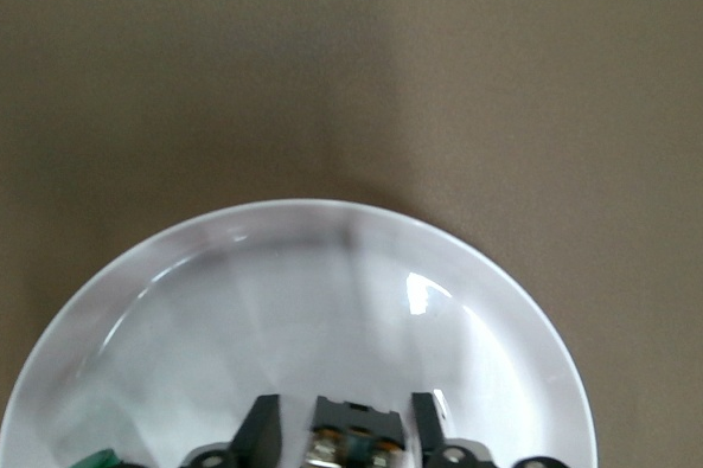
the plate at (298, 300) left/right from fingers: 1.3 centimeters left
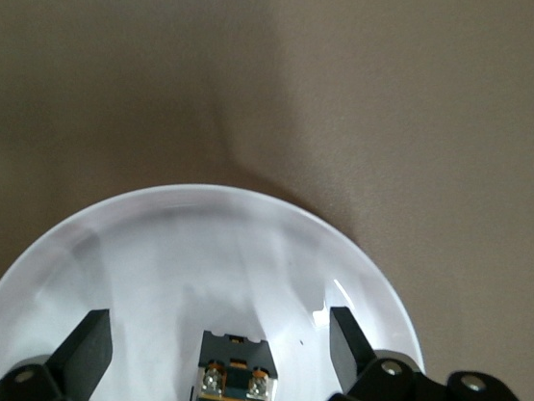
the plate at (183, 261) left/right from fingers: 1.4 centimeters left
